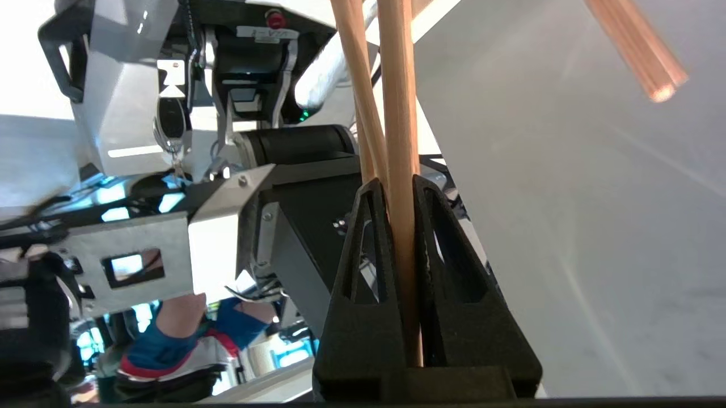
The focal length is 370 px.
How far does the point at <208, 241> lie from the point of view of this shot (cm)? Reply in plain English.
It's roughly 39.4cm from the lens.
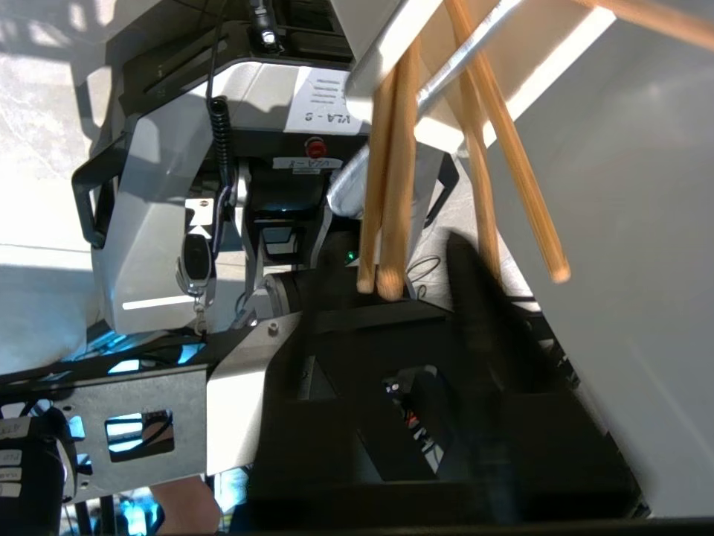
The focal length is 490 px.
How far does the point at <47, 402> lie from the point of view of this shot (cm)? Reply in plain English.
It's roughly 35.4cm from the lens.
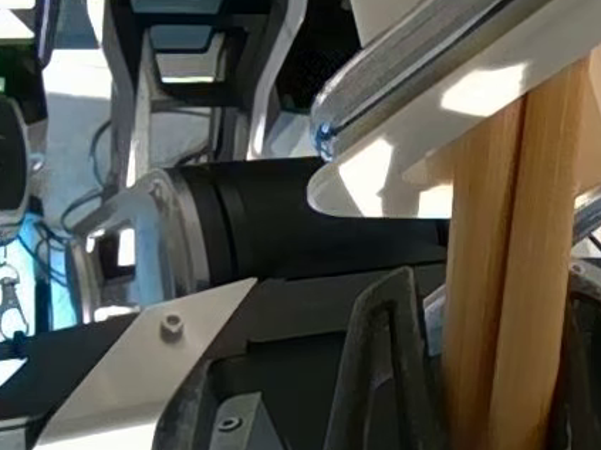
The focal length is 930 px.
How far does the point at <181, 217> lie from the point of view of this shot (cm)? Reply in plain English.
It's roughly 47.2cm from the lens.
